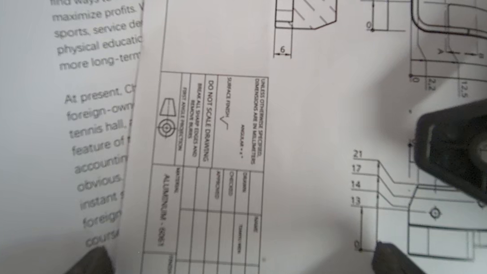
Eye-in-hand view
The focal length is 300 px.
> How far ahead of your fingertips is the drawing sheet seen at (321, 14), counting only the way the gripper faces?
5.0 cm
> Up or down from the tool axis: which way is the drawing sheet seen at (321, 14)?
up
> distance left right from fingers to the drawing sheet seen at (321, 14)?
3.1 cm to the right
